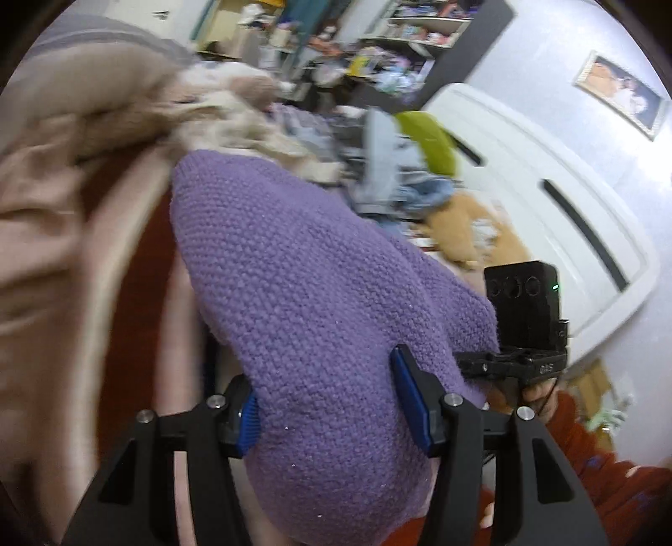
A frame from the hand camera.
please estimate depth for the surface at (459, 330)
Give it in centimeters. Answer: about 15.8 centimeters
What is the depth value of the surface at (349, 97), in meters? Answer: about 1.237 meters
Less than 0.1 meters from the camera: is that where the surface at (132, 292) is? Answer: no
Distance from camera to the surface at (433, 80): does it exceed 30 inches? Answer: yes
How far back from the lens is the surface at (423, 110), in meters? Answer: about 1.255 meters
